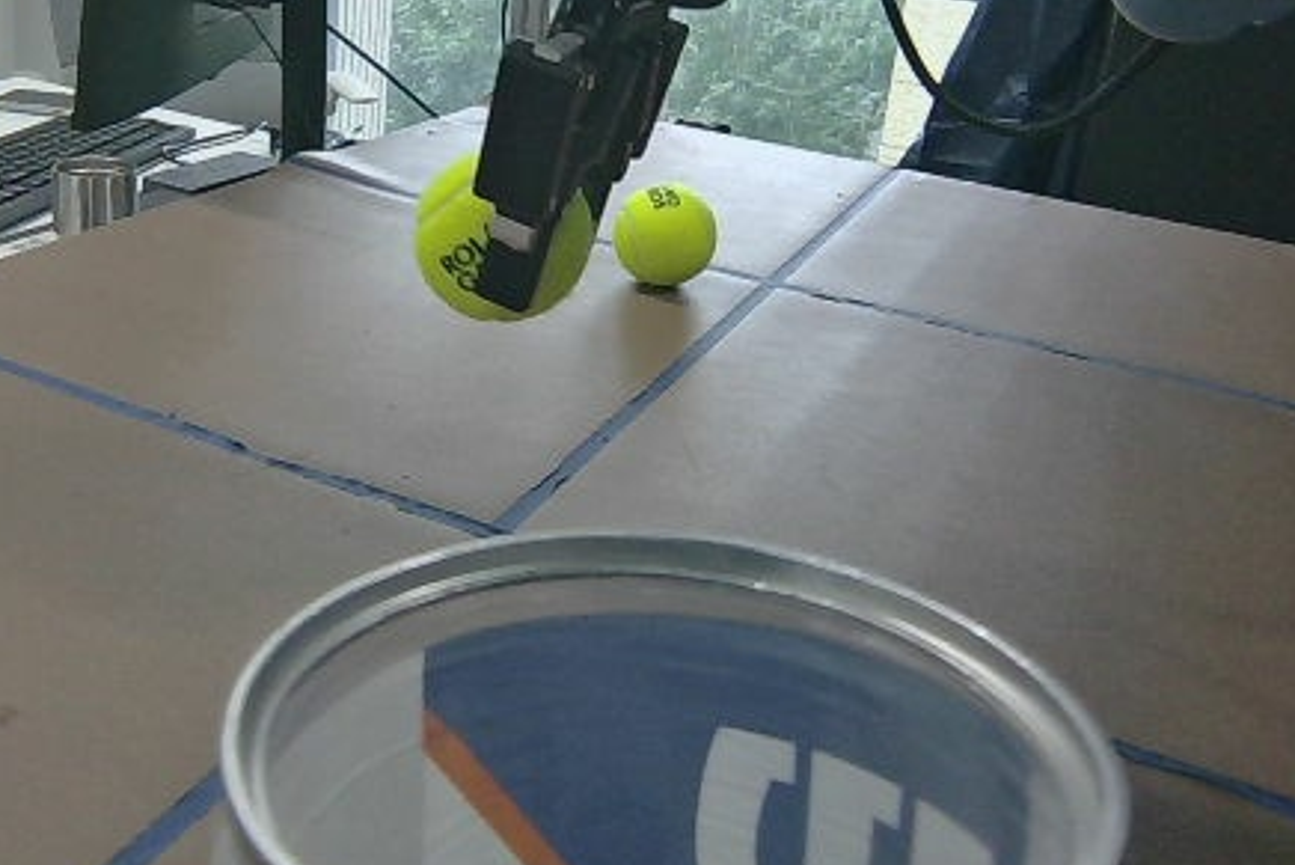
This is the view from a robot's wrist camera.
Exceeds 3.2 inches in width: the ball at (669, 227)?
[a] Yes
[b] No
b
